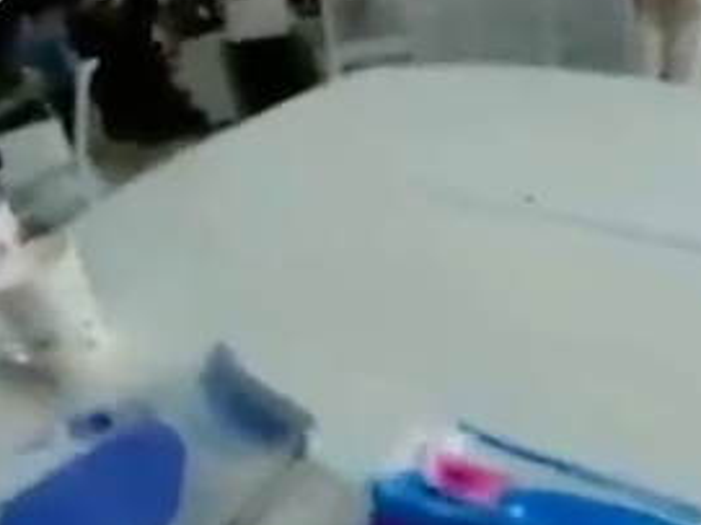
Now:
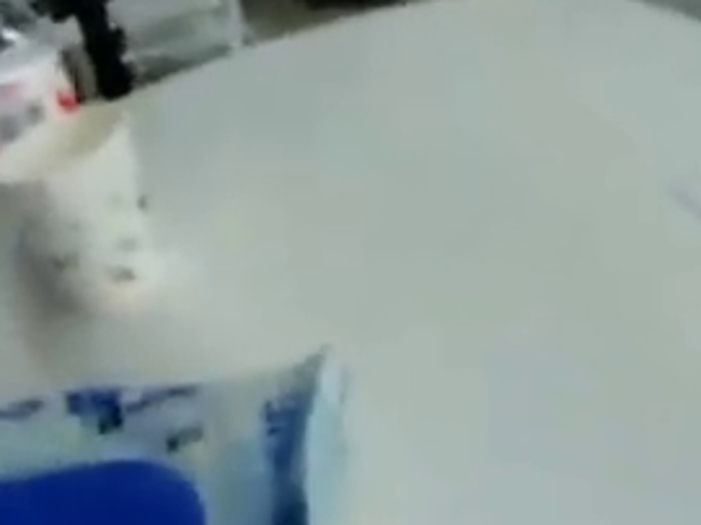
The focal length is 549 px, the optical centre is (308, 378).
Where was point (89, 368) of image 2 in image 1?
[78, 403]
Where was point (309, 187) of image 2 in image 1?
[197, 270]
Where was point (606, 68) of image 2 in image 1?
[398, 132]
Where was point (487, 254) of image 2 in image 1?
[325, 274]
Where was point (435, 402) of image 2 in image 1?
[311, 354]
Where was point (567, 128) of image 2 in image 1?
[370, 184]
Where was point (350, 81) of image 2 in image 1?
[206, 196]
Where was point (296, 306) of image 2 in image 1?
[210, 335]
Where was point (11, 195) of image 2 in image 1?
[7, 301]
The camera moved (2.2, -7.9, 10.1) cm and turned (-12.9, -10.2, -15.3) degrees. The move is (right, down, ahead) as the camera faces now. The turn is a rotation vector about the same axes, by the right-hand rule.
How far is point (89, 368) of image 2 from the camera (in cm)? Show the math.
Match in image 1: (78, 403)
Lens distortion: too large to triangulate
Depth ≈ 22.3 cm
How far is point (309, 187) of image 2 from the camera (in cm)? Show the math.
Match in image 1: (197, 270)
Lens distortion: too large to triangulate
Depth ≈ 28.8 cm
